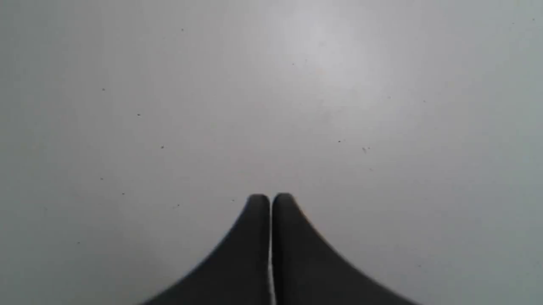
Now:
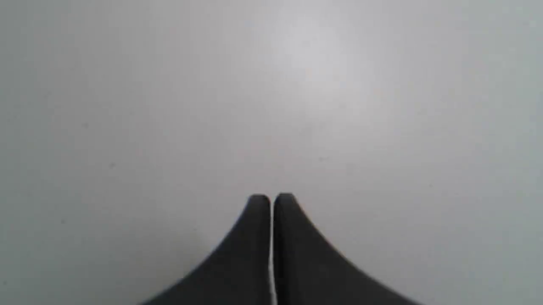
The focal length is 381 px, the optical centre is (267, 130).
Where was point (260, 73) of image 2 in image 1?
[286, 68]
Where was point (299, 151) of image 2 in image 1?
[319, 135]
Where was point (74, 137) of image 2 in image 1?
[130, 123]
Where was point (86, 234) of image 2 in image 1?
[142, 205]
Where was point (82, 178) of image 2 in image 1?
[138, 158]
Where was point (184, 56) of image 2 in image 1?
[221, 54]
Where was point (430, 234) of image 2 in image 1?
[431, 205]
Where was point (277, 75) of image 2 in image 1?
[300, 70]
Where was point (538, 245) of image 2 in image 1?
[524, 215]
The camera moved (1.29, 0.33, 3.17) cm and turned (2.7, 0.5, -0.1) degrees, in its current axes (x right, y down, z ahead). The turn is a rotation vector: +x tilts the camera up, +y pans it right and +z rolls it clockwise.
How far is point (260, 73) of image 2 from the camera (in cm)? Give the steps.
Same point in image 1: (286, 68)
Lens distortion: small
With the camera's turn undone = (286, 68) rotated by (-2.7, -0.5, 0.1) degrees = (283, 86)
Disparity in x = 283 - 260 = 23 px
Pixels from centre = 283 - 267 = 16 px
Depth = (focal length × move right - pixels from centre × move ahead) / disparity = (381 × 1.29 - 16 × 3.17) / 23 = (491.49 - 50.72) / 23 = 440.77 / 23 = 19.2 cm
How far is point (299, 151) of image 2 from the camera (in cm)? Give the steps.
Same point in image 1: (319, 135)
Lens distortion: small
With the camera's turn undone = (319, 135) rotated by (-2.7, -0.5, 0.1) degrees = (316, 153)
Disparity in x = 316 - 299 = 17 px
Pixels from centre = 316 - 267 = 49 px
Depth = (focal length × move right - pixels from centre × move ahead) / disparity = (381 × 1.29 - 49 × 3.17) / 17 = (491.49 - 155.33) / 17 = 336.16 / 17 = 19.8 cm
